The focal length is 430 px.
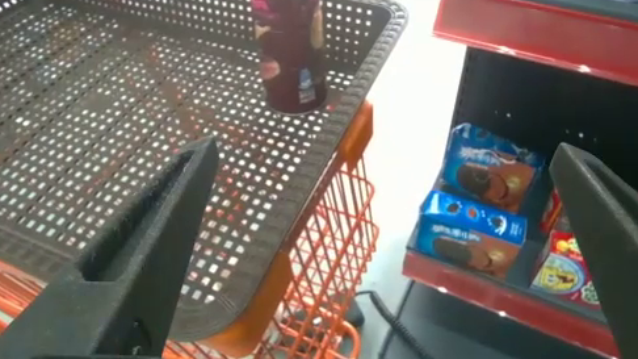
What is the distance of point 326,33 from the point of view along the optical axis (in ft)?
1.501

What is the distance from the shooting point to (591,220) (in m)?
0.103

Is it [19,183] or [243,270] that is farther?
[19,183]

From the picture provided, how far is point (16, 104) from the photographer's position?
0.460 m

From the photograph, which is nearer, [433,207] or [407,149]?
[433,207]

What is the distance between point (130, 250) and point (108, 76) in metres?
0.455

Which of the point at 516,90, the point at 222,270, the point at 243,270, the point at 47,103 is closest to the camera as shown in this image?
the point at 243,270

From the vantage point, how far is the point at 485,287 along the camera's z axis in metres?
0.592

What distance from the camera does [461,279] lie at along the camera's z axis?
0.605 meters

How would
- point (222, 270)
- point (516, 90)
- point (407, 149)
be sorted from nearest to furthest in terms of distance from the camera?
point (222, 270) < point (516, 90) < point (407, 149)

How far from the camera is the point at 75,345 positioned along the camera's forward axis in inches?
2.74

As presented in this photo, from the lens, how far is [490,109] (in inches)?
28.16

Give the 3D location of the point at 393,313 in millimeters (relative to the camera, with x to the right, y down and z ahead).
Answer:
(185, 330, 1041)

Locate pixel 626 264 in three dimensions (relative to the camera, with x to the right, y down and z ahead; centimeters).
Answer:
(6.8, 1.9, 8.8)

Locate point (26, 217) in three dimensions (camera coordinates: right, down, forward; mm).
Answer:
(-241, 32, 370)

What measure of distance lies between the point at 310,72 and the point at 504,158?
379mm

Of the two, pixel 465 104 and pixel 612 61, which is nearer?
pixel 612 61

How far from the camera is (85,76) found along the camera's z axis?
0.486 metres

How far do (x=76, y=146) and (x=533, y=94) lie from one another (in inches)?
24.35

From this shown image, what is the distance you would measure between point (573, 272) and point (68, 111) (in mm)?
613

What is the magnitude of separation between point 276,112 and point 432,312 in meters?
0.741

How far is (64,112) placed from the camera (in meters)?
0.449

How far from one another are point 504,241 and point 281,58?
14.35 inches
